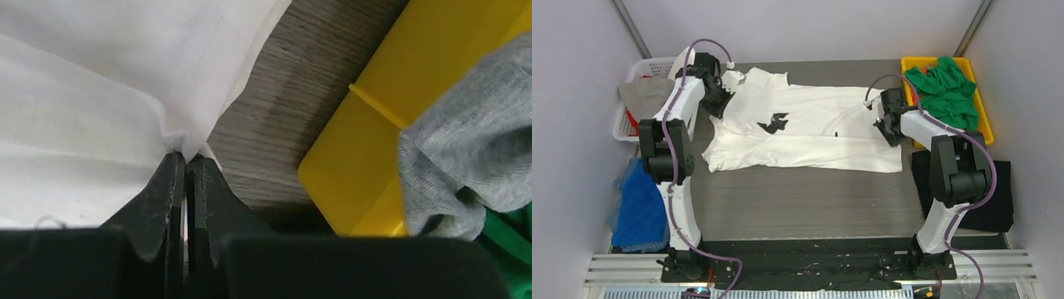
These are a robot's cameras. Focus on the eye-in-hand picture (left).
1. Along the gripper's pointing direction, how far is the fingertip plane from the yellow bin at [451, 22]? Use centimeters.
about 3.6 cm
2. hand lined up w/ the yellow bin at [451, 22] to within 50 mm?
no
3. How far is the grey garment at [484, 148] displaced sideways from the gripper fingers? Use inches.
3.1 in to the right
